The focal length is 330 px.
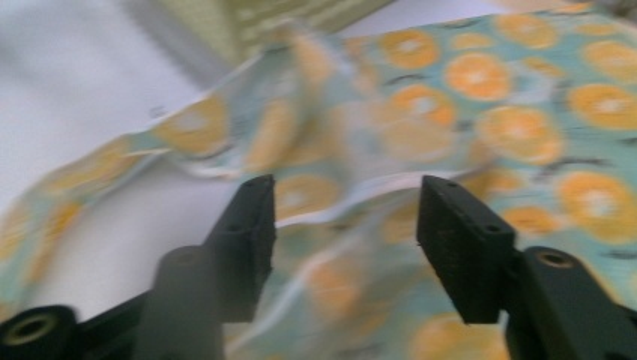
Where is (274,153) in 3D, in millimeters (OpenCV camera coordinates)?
(-25, -14, 183)

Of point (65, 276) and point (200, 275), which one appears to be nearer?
point (200, 275)

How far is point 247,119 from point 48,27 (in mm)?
256

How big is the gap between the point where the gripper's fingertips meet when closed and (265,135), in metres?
0.090

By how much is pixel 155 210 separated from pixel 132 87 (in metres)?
0.121

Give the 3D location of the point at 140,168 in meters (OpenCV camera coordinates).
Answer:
(-0.114, -0.007, 0.209)

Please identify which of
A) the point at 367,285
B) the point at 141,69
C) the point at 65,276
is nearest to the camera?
the point at 367,285

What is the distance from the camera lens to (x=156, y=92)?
0.252 m

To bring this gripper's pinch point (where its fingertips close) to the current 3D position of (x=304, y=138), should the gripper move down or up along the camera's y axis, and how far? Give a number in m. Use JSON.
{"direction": "up", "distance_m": 0.030}

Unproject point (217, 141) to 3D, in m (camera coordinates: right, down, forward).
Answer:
(-0.061, -0.023, 0.198)

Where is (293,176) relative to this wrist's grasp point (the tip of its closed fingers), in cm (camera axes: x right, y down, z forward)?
(-2.2, -0.8, 6.6)

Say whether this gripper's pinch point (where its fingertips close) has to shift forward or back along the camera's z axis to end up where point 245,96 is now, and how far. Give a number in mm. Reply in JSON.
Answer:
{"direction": "forward", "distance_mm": 84}

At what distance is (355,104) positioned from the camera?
18.2 cm

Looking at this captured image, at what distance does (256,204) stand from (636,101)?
0.910 ft

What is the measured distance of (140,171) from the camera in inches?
8.20

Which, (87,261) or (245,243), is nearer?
(245,243)

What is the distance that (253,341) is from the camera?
4.78 inches

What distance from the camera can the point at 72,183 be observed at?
20.7 cm

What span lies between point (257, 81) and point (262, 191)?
0.417ft

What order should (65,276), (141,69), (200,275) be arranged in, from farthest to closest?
(141,69) > (65,276) > (200,275)

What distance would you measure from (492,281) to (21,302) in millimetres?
220

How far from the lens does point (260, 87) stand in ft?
0.643

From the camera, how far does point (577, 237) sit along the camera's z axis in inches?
6.70

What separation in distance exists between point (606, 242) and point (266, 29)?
0.243 m

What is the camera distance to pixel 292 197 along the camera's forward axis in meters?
0.174

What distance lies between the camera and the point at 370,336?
12.7cm

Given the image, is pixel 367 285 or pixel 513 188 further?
pixel 513 188
